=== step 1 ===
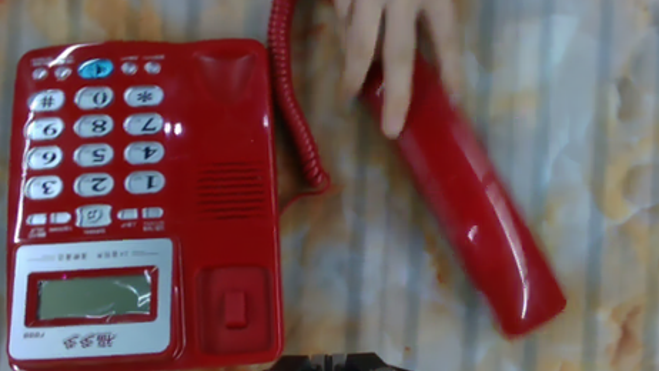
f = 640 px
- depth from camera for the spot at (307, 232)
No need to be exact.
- around 44 centimetres
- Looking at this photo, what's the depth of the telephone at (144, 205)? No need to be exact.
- around 39 centimetres
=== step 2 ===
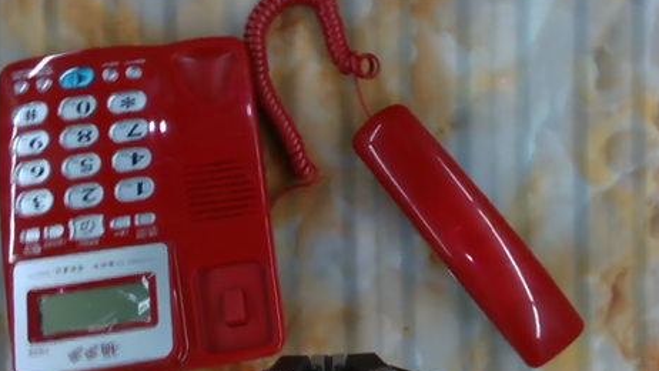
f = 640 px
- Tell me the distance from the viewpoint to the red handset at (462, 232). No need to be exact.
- around 41 centimetres
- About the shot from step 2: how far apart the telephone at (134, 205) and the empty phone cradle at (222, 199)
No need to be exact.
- around 5 centimetres
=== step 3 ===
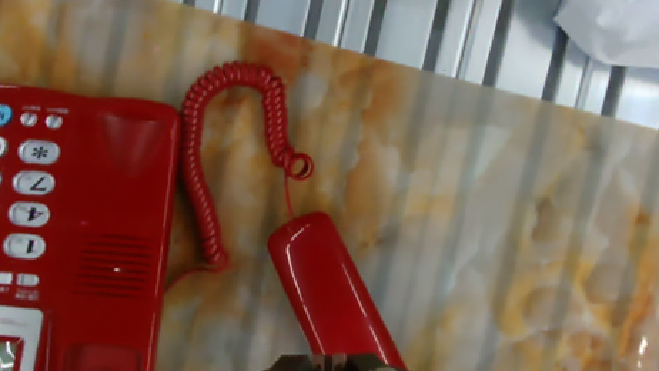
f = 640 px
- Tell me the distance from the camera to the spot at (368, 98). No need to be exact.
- around 42 centimetres
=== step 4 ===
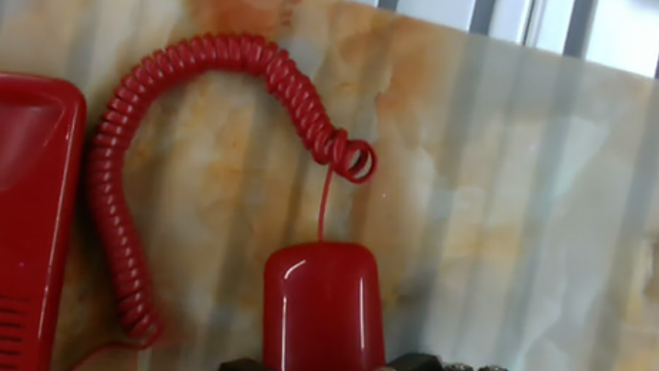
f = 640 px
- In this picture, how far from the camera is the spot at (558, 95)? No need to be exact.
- around 27 centimetres
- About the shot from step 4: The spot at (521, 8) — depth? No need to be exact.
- around 27 centimetres
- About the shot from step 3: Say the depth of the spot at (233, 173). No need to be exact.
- around 42 centimetres
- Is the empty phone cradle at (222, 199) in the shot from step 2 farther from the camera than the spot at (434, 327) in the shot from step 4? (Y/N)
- Y
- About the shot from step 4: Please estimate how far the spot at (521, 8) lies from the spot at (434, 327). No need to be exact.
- around 14 centimetres
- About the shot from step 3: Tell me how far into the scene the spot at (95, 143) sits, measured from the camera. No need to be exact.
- around 39 centimetres
